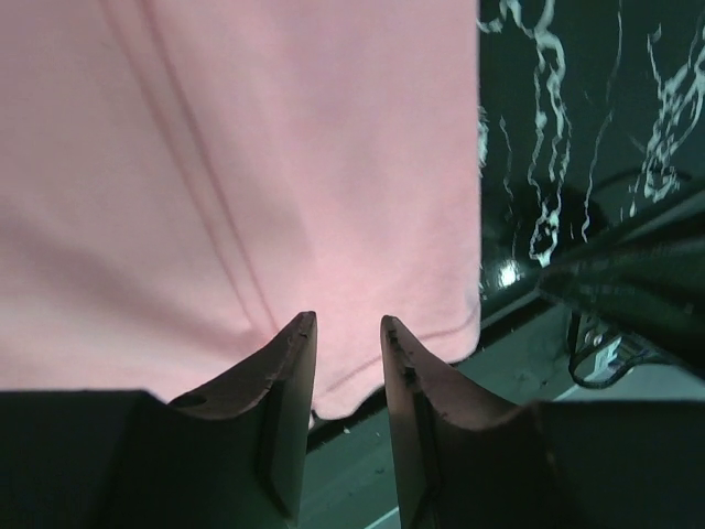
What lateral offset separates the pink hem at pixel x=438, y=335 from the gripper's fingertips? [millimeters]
Right by 50 mm
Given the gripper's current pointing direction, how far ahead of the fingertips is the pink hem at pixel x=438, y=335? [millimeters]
Approx. 49 mm
